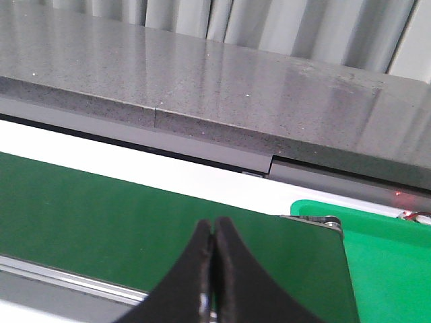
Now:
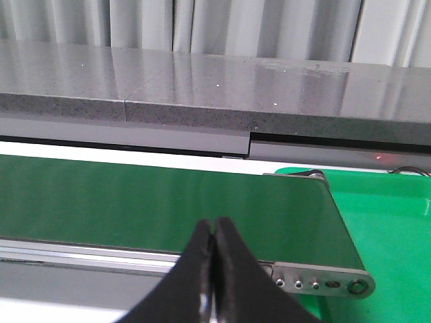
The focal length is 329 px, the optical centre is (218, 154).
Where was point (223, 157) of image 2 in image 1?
[244, 172]
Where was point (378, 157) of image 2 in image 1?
[398, 195]
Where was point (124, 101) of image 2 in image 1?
[154, 109]
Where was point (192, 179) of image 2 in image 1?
[212, 213]
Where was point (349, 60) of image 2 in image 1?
[386, 71]
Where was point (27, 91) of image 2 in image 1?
[62, 85]
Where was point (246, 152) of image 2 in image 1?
[266, 171]
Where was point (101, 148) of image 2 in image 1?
[127, 147]
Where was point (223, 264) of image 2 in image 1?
on the gripper
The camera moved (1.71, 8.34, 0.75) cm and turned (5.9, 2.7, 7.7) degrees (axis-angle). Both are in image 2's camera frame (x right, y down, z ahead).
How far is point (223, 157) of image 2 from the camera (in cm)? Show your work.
Same point in image 1: (244, 172)
Lens distortion: small
Corrected for the turn = (244, 172) rotated by (-5.9, -2.7, -7.7) degrees = (233, 203)
Parallax in y = 203 - 157 = 46 px
Pixels from centre = 203 - 154 = 49 px
Depth = (focal length · move down - pixels from centre · move ahead) / parallax = (329 · 8.34 - 49 · 0.75) / 46 = (2743.86 - 36.75) / 46 = 2707.11 / 46 = 58.9 cm
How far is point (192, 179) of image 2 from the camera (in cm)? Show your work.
Same point in image 1: (212, 213)
Lens distortion: small
Corrected for the turn = (212, 213) rotated by (-5.9, -2.7, -7.7) degrees = (207, 250)
Parallax in y = 250 - 179 = 71 px
Pixels from centre = 250 - 154 = 96 px
Depth = (focal length · move down - pixels from centre · move ahead) / parallax = (329 · 8.34 - 96 · 0.75) / 71 = (2743.86 - 72) / 71 = 2671.86 / 71 = 37.6 cm
